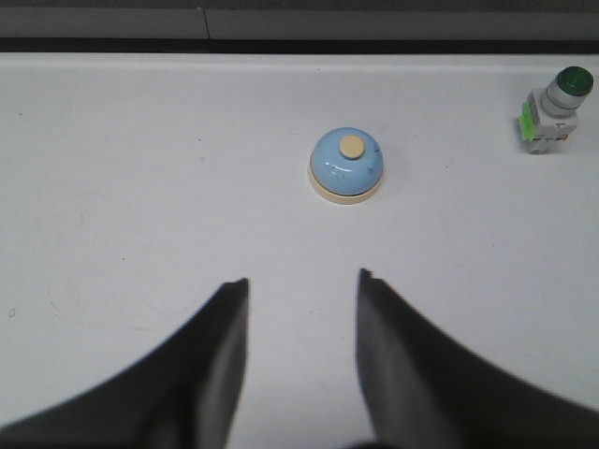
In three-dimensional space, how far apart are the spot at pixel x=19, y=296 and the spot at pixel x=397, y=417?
Just about 34.4 cm.
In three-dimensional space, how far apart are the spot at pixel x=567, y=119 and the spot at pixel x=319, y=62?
Just about 22.0 cm.
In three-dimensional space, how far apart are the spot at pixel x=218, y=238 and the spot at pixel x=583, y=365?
Just about 28.7 cm.
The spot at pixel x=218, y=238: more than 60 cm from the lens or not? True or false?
false
